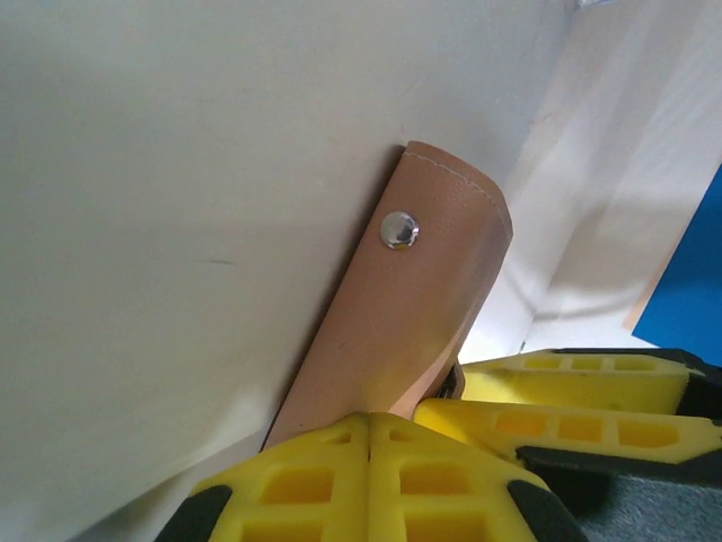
Input: Could you check which is nearer to the camera, the point at (134,128) or the point at (432,153)?
Output: That's the point at (134,128).
Input: How far is the point at (276,443) from me, looking through this camera? I need it in inches.
Output: I'd estimate 3.3 inches.
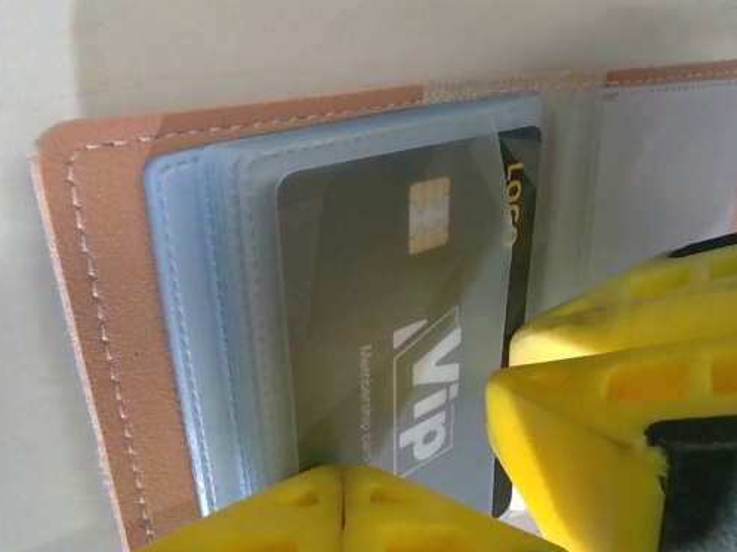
Input: Could you check which is nearer to the camera, the point at (677,259) or the point at (336,213)?
Output: That's the point at (336,213).
Input: How far is the point at (79,262) from me, looking through this camera? I need it in inches.
Output: I'd estimate 2.7 inches.
